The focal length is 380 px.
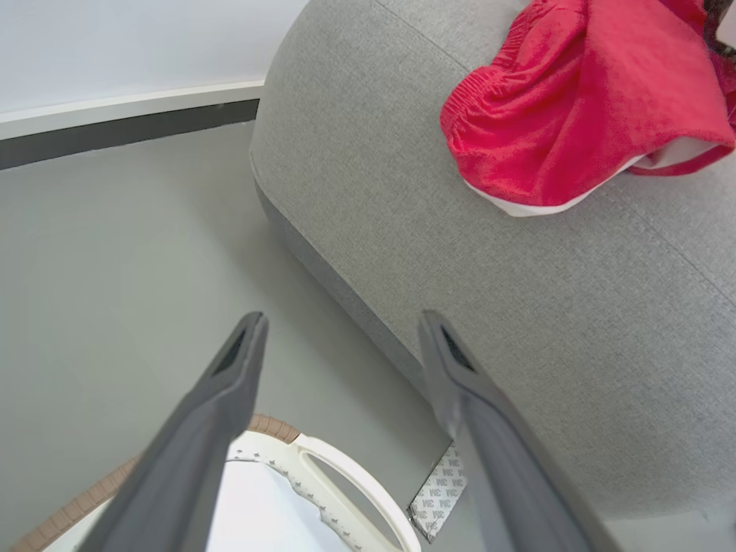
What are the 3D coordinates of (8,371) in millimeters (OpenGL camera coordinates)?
(-334, -89, -308)

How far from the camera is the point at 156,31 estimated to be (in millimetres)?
458

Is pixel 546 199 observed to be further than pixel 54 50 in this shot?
No

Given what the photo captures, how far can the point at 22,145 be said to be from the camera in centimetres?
42.1

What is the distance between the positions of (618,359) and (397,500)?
27.0 centimetres

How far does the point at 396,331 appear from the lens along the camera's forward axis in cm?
38.6

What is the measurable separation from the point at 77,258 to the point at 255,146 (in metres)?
0.246

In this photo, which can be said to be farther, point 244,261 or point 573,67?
point 244,261

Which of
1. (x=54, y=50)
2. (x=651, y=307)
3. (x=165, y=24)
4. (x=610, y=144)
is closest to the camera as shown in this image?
(x=610, y=144)

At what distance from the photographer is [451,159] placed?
293mm

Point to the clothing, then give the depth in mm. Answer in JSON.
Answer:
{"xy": [571, 100], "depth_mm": 250}

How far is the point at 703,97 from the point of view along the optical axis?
217mm

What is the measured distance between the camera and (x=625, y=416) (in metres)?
0.281

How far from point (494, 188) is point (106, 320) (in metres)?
0.398

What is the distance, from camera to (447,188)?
0.298 metres

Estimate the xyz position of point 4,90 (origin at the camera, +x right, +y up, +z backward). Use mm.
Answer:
(-403, 209, -375)

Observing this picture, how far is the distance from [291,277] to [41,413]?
1.031ft

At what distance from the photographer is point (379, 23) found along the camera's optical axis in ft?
1.010
